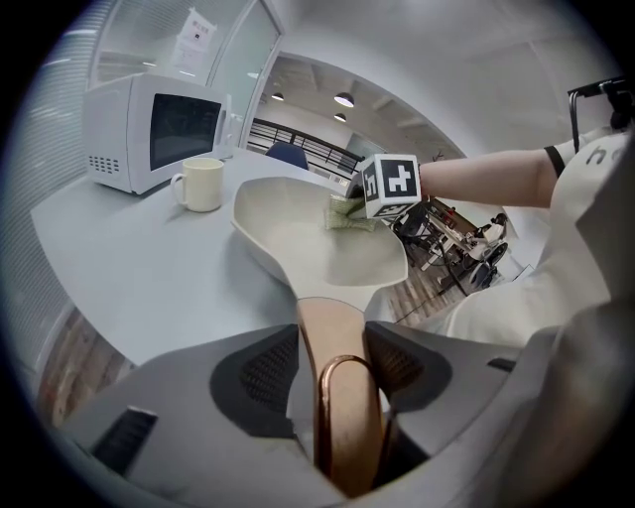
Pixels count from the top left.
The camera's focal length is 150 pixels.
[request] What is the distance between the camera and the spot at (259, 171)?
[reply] 54.2 cm
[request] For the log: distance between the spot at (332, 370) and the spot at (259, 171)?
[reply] 67.4 cm
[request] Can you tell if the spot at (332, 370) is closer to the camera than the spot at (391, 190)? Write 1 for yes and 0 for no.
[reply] 1
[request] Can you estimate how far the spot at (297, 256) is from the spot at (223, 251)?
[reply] 12.7 cm
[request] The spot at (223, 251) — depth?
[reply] 19.9 cm
